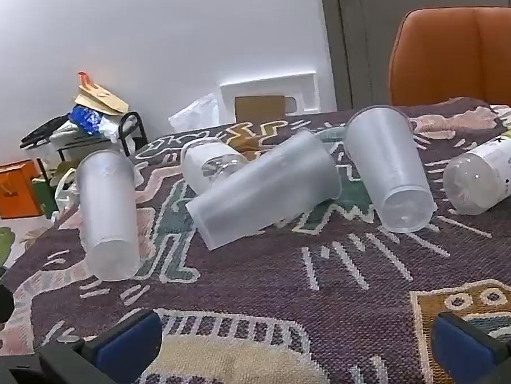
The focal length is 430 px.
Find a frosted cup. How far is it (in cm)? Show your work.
Location: (380, 145)
Edge pixels: (361, 179), (420, 160)
Apparent span = √((420 − 361)² + (179 − 160)²) = 62 px
Actual span ≈ 6.3 cm
Distance = focal length × actual span / apparent span = 430 × 6.3 / 62 = 43.7 cm
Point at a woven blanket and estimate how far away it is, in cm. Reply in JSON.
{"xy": [301, 325], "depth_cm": 32.0}
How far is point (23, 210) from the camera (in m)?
2.267
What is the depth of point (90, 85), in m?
1.904
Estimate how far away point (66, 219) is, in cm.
54.9
